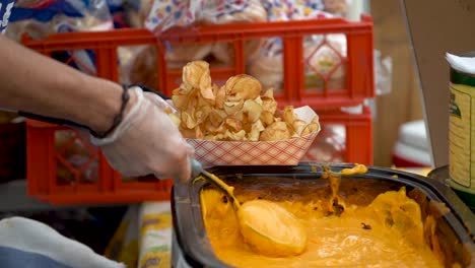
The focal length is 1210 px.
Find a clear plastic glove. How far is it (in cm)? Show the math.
Pixel: (147, 141)
Edges: (123, 119), (186, 180)
Apparent size = √((186 - 123)² + (180 - 119)²) = 88 px
Actual size ≈ 10.8 cm
Distance = focal length × actual size / apparent size = 1210 × 10.8 / 88 = 148.5 cm
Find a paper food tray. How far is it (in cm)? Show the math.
Pixel: (256, 148)
Edges: (196, 158), (314, 139)
Apparent size = √((314 - 196)² + (158 - 139)²) = 120 px
Actual size ≈ 16.5 cm
Distance = focal length × actual size / apparent size = 1210 × 16.5 / 120 = 166.4 cm
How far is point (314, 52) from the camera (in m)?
2.162
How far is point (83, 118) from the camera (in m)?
1.471
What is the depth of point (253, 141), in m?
1.673
